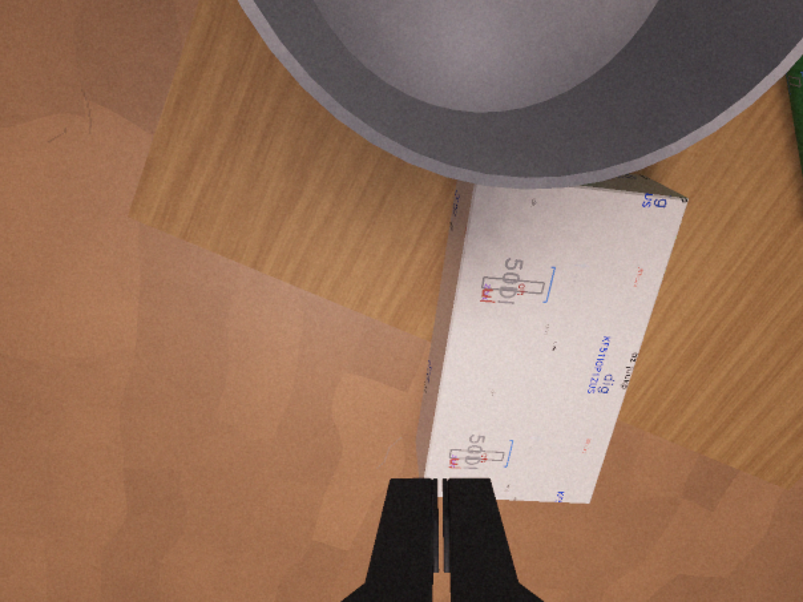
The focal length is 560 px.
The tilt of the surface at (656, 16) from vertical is 6 degrees.
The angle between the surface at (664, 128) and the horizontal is 85 degrees.
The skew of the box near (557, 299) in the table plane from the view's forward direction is 12 degrees.
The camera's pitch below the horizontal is 64 degrees.
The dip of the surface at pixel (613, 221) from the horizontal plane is 0 degrees.
